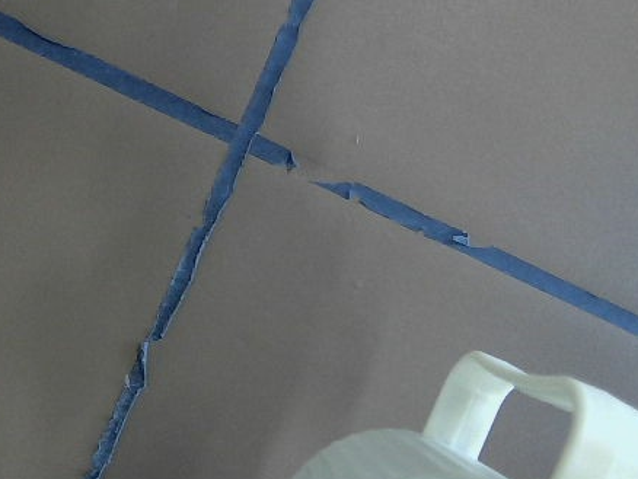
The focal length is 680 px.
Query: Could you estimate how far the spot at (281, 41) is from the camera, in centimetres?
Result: ~32.2 centimetres
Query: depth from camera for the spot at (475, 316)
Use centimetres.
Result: ~35.4 centimetres
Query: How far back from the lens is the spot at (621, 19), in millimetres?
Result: ~368 millimetres
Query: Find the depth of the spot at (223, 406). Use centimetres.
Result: ~32.1 centimetres
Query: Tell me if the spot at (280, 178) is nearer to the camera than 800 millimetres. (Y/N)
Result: Y
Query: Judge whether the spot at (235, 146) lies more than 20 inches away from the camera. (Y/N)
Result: N
